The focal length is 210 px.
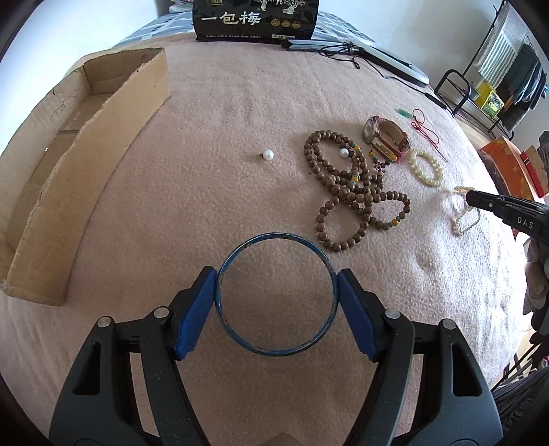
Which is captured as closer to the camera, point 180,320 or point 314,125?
point 180,320

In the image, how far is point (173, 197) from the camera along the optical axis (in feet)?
0.477

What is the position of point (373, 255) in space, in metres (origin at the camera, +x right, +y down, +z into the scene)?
(0.076, 0.030, 0.149)

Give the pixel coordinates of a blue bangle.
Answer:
[240,339]

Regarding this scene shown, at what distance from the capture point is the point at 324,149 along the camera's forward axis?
0.189m

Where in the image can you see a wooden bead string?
(357, 195)

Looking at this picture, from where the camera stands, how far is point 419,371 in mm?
109

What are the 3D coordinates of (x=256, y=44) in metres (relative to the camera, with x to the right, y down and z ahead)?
(-0.036, -0.329, 0.307)

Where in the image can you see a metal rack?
[467,90]

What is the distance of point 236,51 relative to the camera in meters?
0.279

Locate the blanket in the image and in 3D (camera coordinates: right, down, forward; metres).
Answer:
(223, 113), at (-0.053, -0.105, 0.194)

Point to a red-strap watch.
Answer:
[387, 137]

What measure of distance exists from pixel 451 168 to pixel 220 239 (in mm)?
326

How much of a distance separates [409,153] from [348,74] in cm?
19.5

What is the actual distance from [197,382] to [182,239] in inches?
3.81

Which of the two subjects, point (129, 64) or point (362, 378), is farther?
point (129, 64)

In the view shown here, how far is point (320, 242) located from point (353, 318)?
0.068 meters

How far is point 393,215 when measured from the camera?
16.9cm

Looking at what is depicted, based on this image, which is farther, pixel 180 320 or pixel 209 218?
pixel 209 218

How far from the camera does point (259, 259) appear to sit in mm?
136

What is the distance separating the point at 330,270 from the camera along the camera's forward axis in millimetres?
120

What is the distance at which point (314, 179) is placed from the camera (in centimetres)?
17.2

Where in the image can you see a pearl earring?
[268,155]
